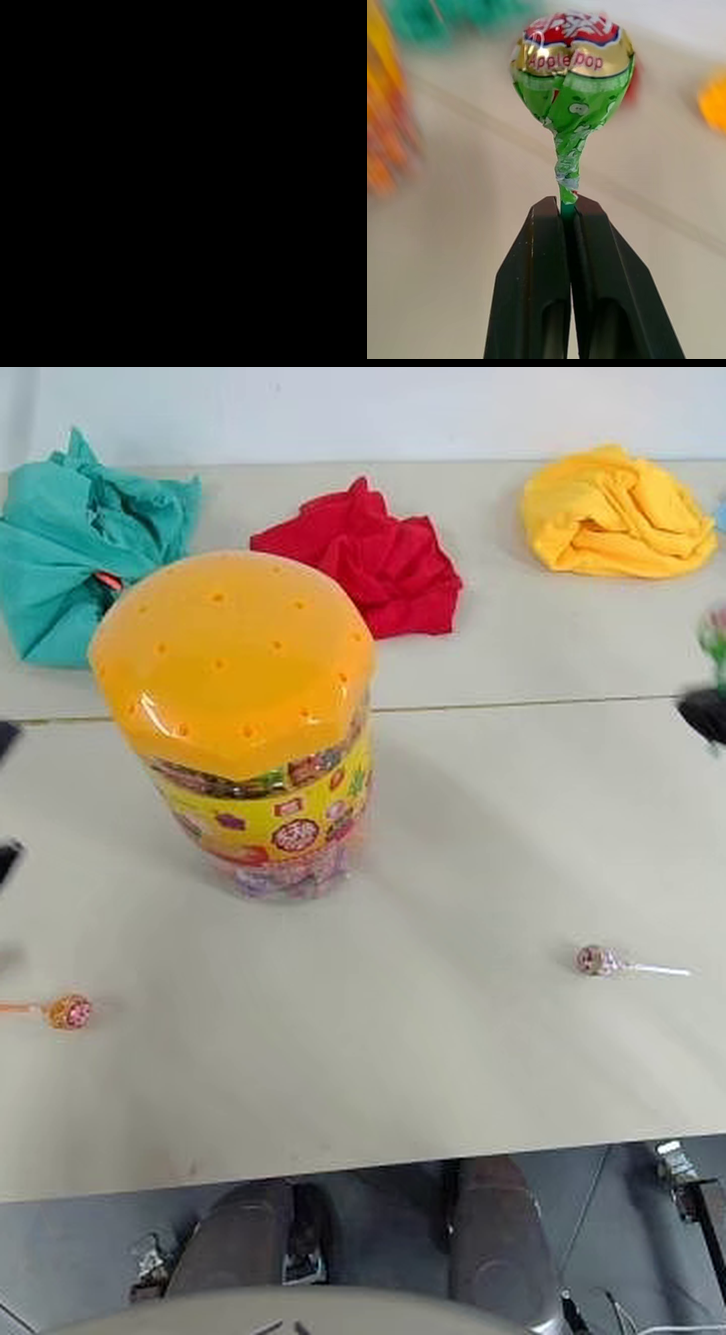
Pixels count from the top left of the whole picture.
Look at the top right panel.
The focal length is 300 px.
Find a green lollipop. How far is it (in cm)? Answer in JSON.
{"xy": [571, 71], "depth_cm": 7.6}
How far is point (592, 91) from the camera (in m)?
0.078
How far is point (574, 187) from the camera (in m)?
0.086
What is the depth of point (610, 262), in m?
0.064
